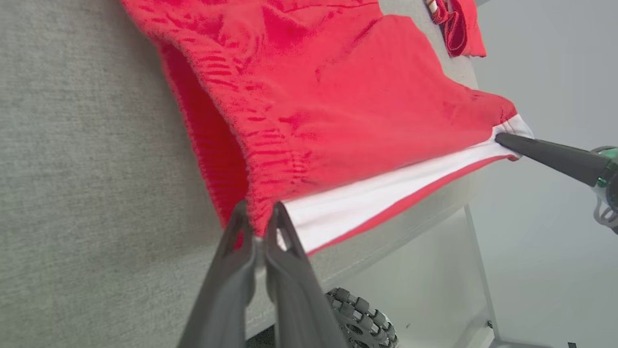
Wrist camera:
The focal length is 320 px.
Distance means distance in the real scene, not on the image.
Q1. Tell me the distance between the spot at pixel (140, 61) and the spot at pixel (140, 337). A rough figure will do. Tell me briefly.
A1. roughly 126 millimetres

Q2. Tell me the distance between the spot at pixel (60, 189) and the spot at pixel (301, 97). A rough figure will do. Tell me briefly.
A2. roughly 131 millimetres

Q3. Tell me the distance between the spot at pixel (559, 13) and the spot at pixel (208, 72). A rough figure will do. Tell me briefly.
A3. roughly 1298 millimetres

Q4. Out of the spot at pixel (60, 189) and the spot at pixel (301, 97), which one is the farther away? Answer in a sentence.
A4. The spot at pixel (301, 97), it's more distant.

